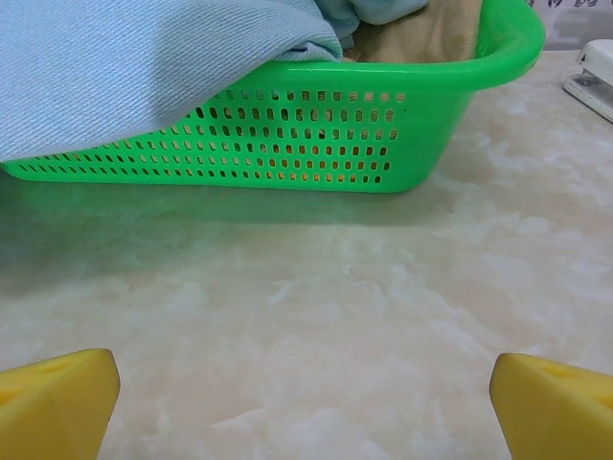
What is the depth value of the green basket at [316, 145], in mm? approximately 201 millimetres
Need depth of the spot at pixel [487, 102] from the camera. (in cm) approximately 32.1 centimetres
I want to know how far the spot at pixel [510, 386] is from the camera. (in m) approximately 0.087 metres
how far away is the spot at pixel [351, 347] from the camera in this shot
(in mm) approximately 173 millimetres
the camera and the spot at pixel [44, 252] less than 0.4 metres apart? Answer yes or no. yes
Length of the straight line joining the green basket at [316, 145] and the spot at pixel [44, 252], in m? approximately 0.173 metres
